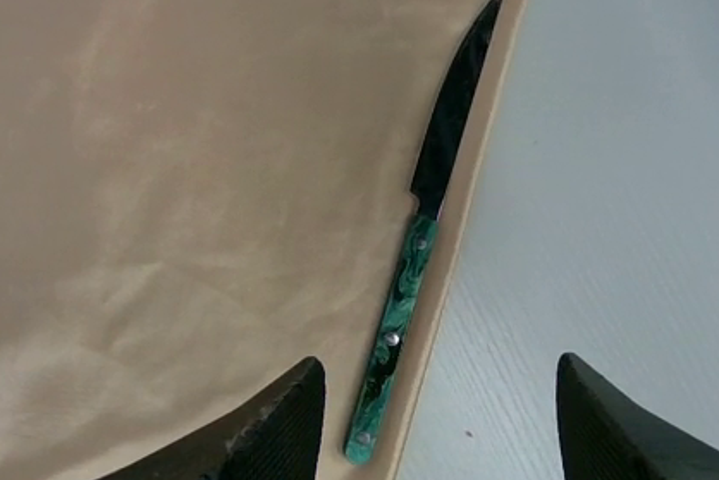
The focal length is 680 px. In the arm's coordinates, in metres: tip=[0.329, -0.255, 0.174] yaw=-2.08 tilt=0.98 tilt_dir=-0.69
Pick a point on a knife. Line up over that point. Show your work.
Knife: pixel (456, 93)
Going straight down, the gripper lands at: (345, 347)
Error right in the image ~ 0.052 m
Error up in the image ~ 0.121 m
Image right, in the arm's axes = (cos(yaw), sin(yaw)) = (cos(-2.08), sin(-2.08)) = (-0.487, -0.873)
Image up, in the arm's axes = (-sin(yaw), cos(yaw)) = (0.873, -0.487)
Move = error right * image right + error up * image up = 0.052 * (-0.487, -0.873) + 0.121 * (0.873, -0.487) = (0.080, -0.104) m
Target = tip + move = (0.329, -0.255) + (0.080, -0.104) = (0.409, -0.359) m
Distance to move = sqrt(0.080**2 + (-0.104)**2) = 0.131 m
Already lined up (within 0.02 m)? 0.131 >= 0.02, so no
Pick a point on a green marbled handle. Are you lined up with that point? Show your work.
Green marbled handle: pixel (360, 443)
Going straight down, the gripper lands at: (345, 347)
Error right in the image ~ 0.006 m
Error up in the image ~ -0.042 m
Image right, in the arm's axes = (cos(yaw), sin(yaw)) = (cos(-2.08), sin(-2.08)) = (-0.487, -0.873)
Image up, in the arm's axes = (-sin(yaw), cos(yaw)) = (0.873, -0.487)
Move = error right * image right + error up * image up = 0.006 * (-0.487, -0.873) + (-0.042) * (0.873, -0.487) = (-0.040, 0.015) m
Target = tip + move = (0.329, -0.255) + (-0.040, 0.015) = (0.289, -0.240) m
Distance to move = sqrt((-0.040)**2 + 0.015**2) = 0.043 m
Lined up (within 0.02 m)? 0.043 >= 0.02, so no
